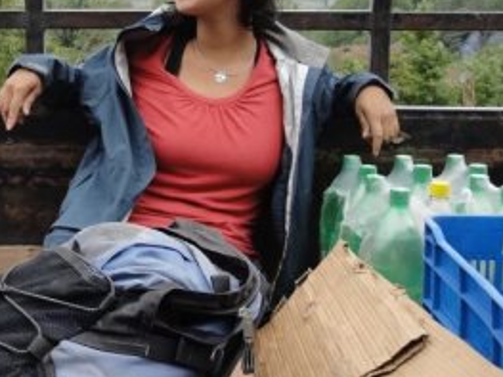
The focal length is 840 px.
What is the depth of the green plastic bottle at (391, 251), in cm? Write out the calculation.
Edges: (410, 189), (410, 296)
Actual size ≈ 27.0 cm
Size in pixels = 296 - 189 = 107 px
Depth = focal length × actual size / size in pixels = 840 × 27.0 / 107 = 212.0 cm
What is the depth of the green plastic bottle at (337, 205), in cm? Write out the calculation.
Edges: (358, 154), (320, 254)
Actual size ≈ 30.7 cm
Size in pixels = √((358 - 320)² + (254 - 154)²) = 107 px
Depth = focal length × actual size / size in pixels = 840 × 30.7 / 107 = 241.0 cm
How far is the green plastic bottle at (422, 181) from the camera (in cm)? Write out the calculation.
Edges: (423, 163), (421, 202)
Actual size ≈ 10.6 cm
Size in pixels = √((423 - 421)² + (202 - 163)²) = 39 px
Depth = focal length × actual size / size in pixels = 840 × 10.6 / 39 = 228.3 cm
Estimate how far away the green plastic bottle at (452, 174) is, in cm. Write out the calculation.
Edges: (453, 153), (453, 196)
Actual size ≈ 12.0 cm
Size in pixels = 196 - 153 = 43 px
Depth = focal length × actual size / size in pixels = 840 × 12.0 / 43 = 234.4 cm
